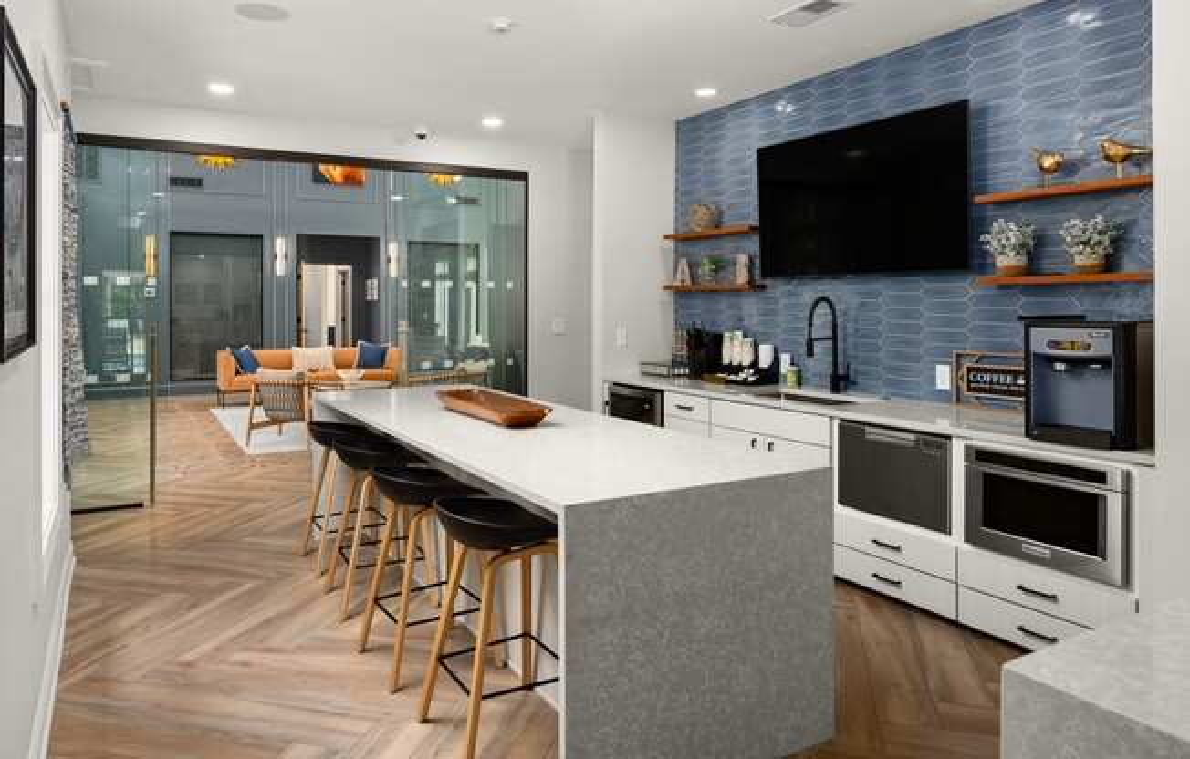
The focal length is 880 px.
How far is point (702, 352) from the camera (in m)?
5.723
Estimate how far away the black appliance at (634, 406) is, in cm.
547.7
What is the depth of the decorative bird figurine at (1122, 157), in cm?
340.3
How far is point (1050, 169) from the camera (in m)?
3.676
